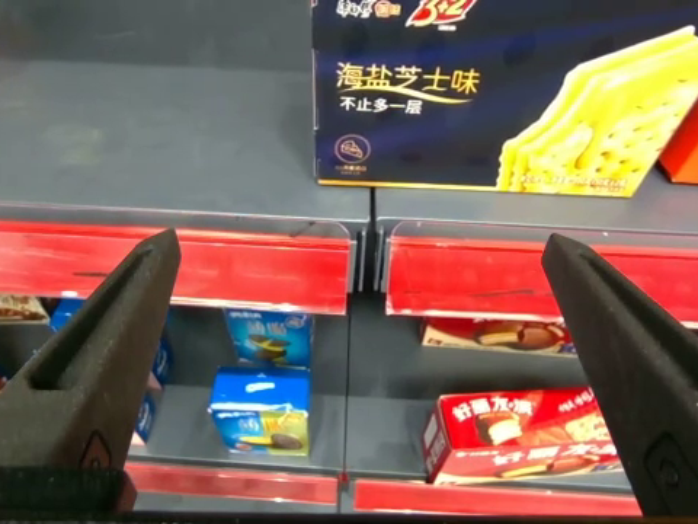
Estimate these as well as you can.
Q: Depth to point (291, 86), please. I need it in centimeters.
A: It's roughly 30.5 centimeters from the lens.
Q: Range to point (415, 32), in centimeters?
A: Point (415, 32) sits about 18.5 centimeters away.
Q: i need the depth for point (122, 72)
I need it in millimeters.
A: 311 millimeters from the camera.
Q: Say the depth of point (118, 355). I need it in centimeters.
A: It's 8.4 centimeters away.
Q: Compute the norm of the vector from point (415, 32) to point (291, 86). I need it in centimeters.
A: Around 13.7 centimeters.
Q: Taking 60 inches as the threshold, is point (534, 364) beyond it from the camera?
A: no
